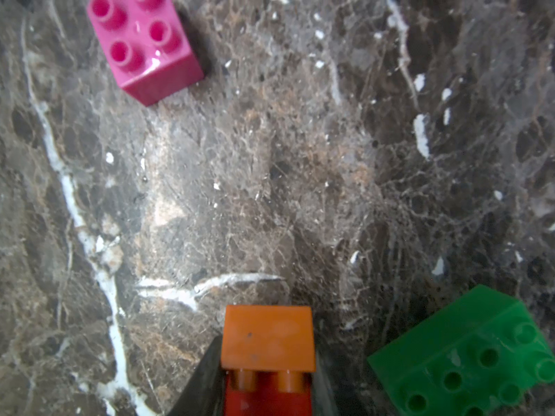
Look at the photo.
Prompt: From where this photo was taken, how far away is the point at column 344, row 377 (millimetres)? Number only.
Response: 117

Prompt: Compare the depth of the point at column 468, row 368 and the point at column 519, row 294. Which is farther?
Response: point at column 519, row 294

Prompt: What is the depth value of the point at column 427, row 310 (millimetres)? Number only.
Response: 117

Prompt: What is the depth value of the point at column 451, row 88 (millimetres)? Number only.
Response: 112

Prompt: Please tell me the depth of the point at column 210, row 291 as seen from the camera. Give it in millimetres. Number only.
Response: 113

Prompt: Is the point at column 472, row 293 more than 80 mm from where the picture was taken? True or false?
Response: True

